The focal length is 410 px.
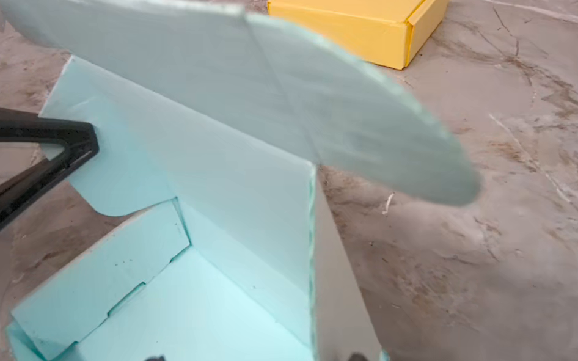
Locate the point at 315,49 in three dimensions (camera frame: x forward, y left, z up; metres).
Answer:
(0.072, -0.004, 0.022)

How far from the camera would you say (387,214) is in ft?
0.89

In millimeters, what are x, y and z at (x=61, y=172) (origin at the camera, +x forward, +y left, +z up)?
(188, 108, 4)

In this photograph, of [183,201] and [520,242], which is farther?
[520,242]

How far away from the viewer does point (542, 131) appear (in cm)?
30.6

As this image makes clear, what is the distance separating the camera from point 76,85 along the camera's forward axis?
179 millimetres

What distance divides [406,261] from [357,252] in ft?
0.09

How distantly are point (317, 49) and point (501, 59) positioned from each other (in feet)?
1.18

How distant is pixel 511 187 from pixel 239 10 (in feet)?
0.82

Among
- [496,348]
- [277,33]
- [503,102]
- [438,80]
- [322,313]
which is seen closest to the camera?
[277,33]

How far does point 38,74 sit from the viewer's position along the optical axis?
47.0cm

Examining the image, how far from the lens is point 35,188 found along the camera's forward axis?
0.18 metres

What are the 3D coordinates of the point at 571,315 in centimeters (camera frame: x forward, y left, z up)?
(21.9, -13.5, -6.0)

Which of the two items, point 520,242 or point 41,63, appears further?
point 41,63

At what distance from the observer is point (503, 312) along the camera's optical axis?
22.3 cm

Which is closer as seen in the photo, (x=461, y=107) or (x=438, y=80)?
(x=461, y=107)

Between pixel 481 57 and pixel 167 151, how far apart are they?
312 millimetres

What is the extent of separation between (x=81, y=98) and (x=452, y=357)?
0.21 meters

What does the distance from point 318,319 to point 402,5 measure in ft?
1.13

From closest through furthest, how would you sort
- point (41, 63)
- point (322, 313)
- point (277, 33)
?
point (277, 33), point (322, 313), point (41, 63)

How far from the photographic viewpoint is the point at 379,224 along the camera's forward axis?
26.7 cm

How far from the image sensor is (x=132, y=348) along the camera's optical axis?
0.22m

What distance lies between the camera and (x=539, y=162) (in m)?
0.29
